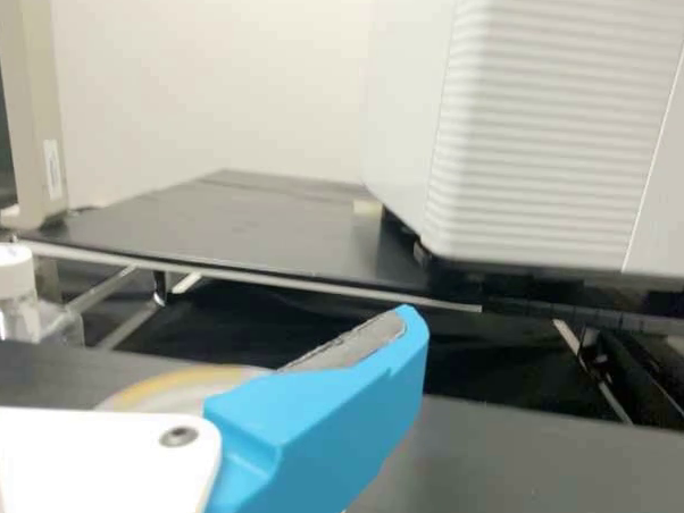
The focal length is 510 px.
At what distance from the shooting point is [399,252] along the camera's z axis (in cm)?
49.1

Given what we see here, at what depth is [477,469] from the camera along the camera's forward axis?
0.628 feet

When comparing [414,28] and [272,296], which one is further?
[272,296]

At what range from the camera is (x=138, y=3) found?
105.0 cm

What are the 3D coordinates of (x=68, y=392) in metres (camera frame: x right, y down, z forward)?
(-0.115, 0.057, 0.217)

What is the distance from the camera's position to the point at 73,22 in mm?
1077

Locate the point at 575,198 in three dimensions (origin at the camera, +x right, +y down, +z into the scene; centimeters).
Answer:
(14.1, -3.5, 31.2)

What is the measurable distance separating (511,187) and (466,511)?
19.6cm

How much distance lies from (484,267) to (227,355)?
1.267ft

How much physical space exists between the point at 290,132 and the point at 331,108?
100 mm

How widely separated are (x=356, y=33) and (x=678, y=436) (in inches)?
37.53

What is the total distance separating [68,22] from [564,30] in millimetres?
1121

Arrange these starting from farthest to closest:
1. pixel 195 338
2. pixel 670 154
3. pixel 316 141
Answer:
pixel 316 141
pixel 195 338
pixel 670 154

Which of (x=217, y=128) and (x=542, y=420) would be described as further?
(x=217, y=128)

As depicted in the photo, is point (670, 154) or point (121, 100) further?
point (121, 100)

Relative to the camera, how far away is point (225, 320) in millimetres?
704

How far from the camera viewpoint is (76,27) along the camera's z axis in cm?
107.9

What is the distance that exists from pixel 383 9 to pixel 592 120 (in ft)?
1.098

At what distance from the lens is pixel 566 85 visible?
0.946ft

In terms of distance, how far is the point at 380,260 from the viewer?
0.458 metres

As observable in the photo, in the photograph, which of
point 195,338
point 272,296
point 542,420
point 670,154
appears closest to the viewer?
point 542,420

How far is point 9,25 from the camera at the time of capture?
35.8cm

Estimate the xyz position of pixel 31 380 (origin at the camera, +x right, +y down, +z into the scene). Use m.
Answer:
(-0.135, 0.054, 0.223)
